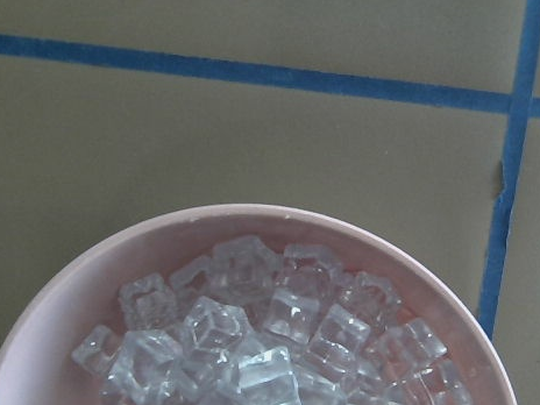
Could you tell me the width of the ice located at 148,299? Answer in centimeters. Just the number.
Answer:
2.2
How much distance separates the camera from the ice located at 148,299? Answer in centimeters. Just the number.
Answer:
23.8
